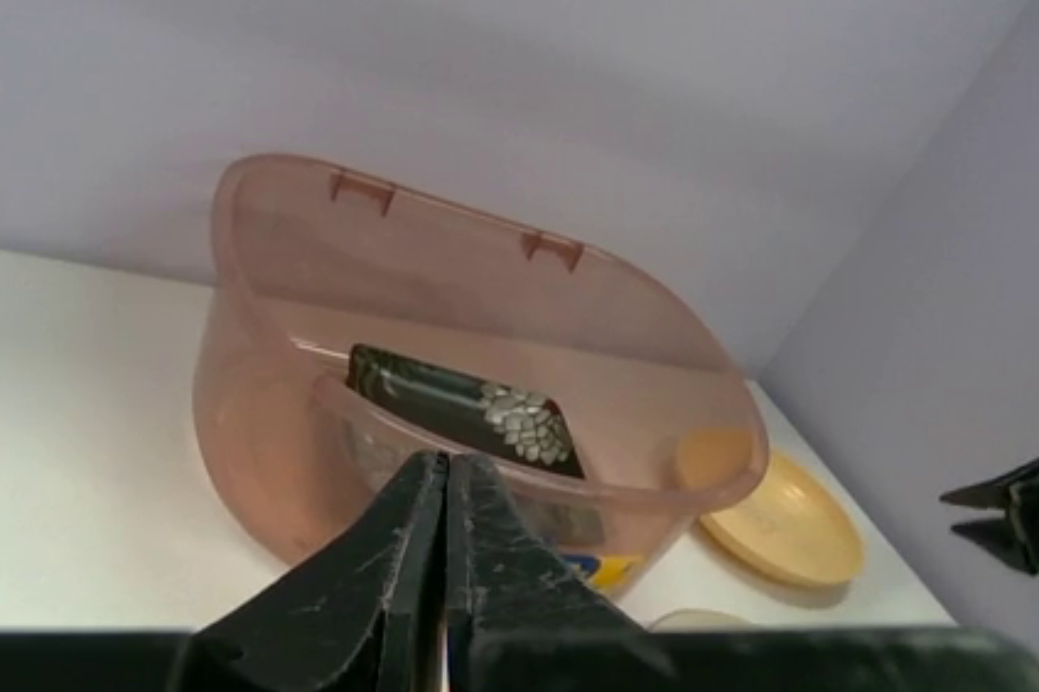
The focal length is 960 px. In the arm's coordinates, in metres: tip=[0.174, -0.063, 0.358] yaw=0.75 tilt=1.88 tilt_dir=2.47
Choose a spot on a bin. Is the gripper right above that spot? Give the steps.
Bin: pixel (283, 376)
Spot straight below the gripper: below the picture
Error right in the picture ≈ -0.018 m
Error up in the picture ≈ 0.326 m
Picture right, in the arm's axes = (cos(yaw), sin(yaw)) = (cos(0.75), sin(0.75)) = (0.732, 0.682)
Picture up, in the arm's axes = (-sin(yaw), cos(yaw)) = (-0.682, 0.732)
Move = error right * picture right + error up * picture up = -0.018 * (0.732, 0.682) + 0.326 * (-0.682, 0.732) = (-0.236, 0.226) m
Target = tip + move = (0.174, -0.063) + (-0.236, 0.226) = (-0.062, 0.163) m
Length of the move = sqrt((-0.236)^2 + 0.226^2) = 0.327 m
Lined up (within 0.02 m)? 0.327 >= 0.02, so no
